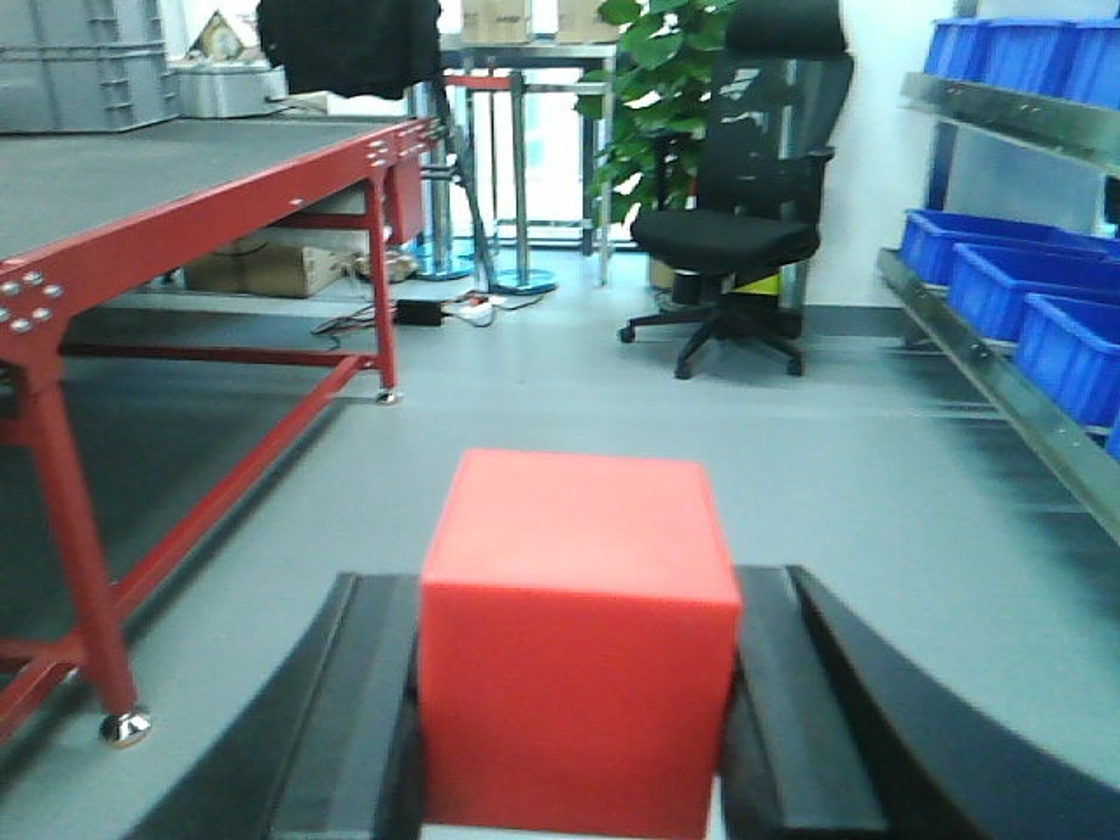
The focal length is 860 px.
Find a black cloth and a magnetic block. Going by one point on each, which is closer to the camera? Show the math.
Black cloth: at (347, 48), depth: about 258.5 cm
Magnetic block: at (581, 604), depth: about 9.7 cm
Depths: 9.7 < 258.5
Closer to the camera: magnetic block
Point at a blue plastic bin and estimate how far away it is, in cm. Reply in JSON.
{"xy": [1068, 354], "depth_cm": 166.2}
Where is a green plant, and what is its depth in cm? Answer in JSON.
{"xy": [671, 42], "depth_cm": 314.2}
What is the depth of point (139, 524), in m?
1.987
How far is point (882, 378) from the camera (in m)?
2.775
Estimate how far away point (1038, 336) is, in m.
1.789
